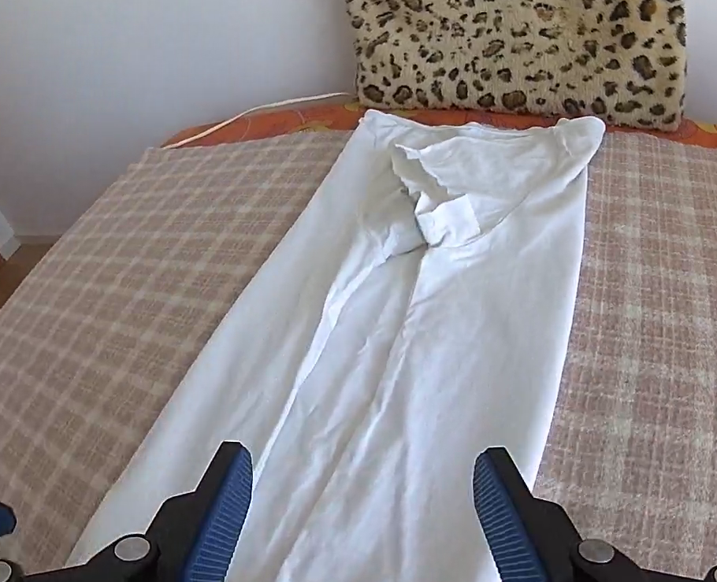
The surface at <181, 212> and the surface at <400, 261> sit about 27.8 cm from each other.
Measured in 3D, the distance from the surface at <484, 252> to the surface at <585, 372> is 11.0 cm.
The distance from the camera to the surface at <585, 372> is 23.7 cm.
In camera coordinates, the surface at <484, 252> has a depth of 31.5 cm.
